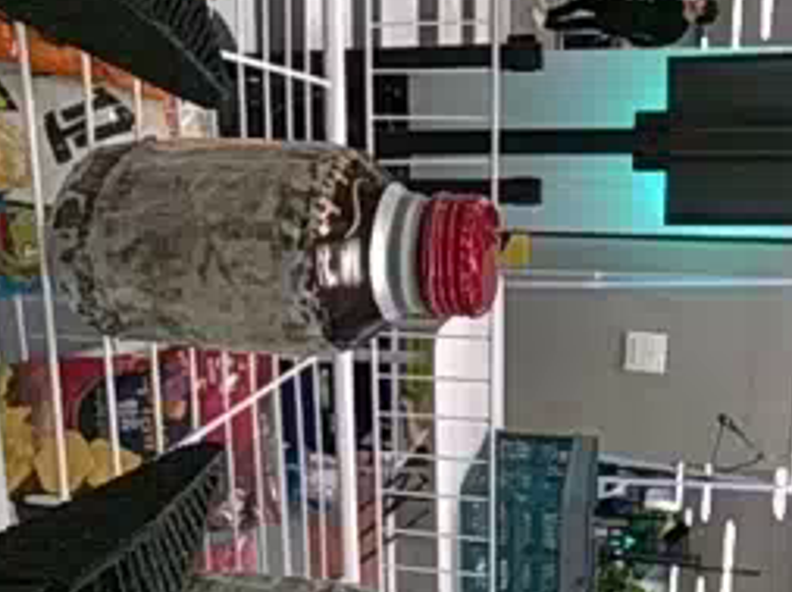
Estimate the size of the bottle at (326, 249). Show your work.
Real span ~ 13.4 cm
Opposite edges: (48, 228), (494, 263)
Span in the image = sqrt((494 - 48)**2 + (263 - 228)**2) = 447 px
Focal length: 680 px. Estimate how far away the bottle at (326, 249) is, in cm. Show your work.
Depth = focal length * real span / span in the image = 680 * 13.4 / 447 = 20.4 cm
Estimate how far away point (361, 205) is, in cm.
19.3
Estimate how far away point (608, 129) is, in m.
1.270
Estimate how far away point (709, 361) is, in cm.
202.6
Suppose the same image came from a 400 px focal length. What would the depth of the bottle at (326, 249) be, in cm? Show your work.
Depth = focal length * real span / span in the image = 400 * 13.4 / 447 = 12.0 cm
